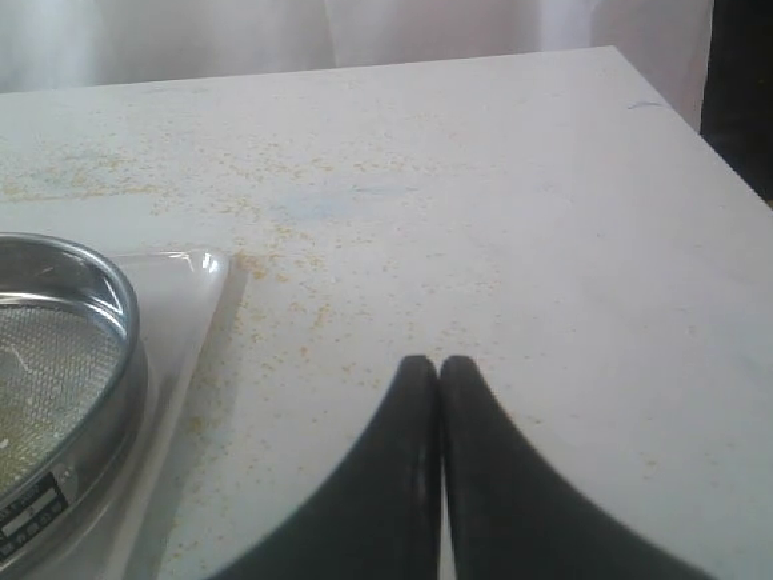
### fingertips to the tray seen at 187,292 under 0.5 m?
Yep

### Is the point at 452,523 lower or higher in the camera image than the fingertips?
Lower

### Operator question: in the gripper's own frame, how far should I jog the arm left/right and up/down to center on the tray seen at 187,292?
0.145 m to the left; 0.102 m down

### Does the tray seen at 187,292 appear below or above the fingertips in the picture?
Above

